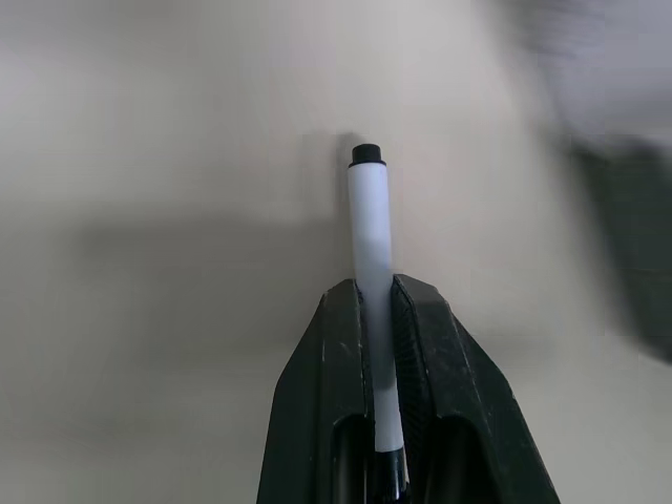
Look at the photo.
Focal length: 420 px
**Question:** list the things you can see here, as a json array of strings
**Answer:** ["white marker with black ends", "black gripper jaws", "pale surface", "blurry white and dark object at the right edge"]

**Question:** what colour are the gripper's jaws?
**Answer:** black

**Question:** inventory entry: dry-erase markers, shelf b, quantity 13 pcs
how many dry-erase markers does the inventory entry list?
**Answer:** 13 pcs

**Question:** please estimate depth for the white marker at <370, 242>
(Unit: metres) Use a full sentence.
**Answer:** The estimated depth of the white marker at <370, 242> from the camera is 0.096 meters.

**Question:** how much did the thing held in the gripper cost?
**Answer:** can't tell from the photo

